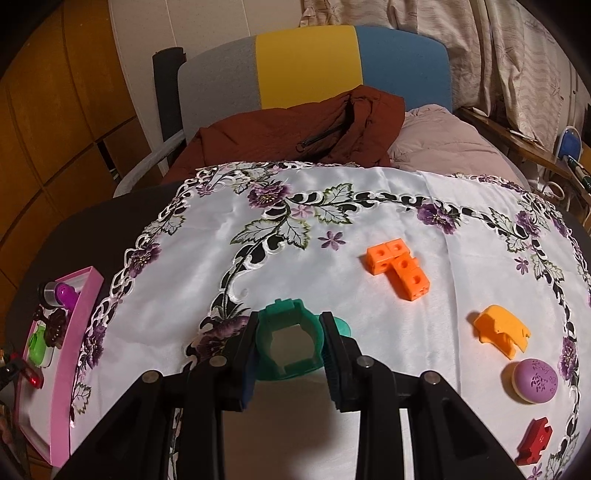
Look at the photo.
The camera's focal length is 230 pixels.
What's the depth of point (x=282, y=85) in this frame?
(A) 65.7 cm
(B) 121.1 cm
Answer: (A)
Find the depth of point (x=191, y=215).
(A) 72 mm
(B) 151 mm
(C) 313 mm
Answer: (C)
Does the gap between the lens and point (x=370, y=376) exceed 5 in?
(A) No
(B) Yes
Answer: (A)
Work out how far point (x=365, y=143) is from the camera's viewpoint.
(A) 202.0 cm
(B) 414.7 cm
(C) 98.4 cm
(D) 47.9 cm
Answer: (D)
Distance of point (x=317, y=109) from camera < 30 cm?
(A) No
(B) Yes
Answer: (A)
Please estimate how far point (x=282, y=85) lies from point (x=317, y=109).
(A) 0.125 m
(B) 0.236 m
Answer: (B)
